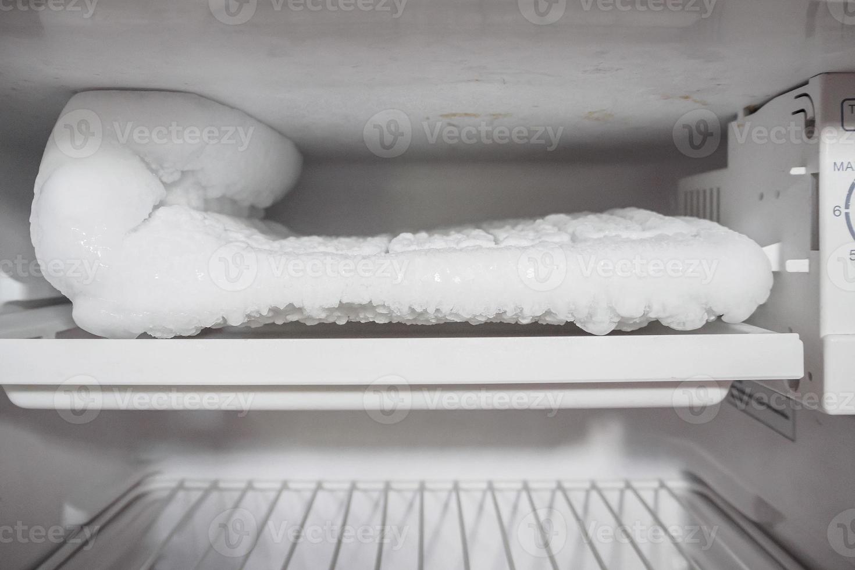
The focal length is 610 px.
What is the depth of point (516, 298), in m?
0.297
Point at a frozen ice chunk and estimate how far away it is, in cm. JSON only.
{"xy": [262, 271], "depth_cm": 30.4}
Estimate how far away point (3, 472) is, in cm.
39.4
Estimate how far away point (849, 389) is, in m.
0.304
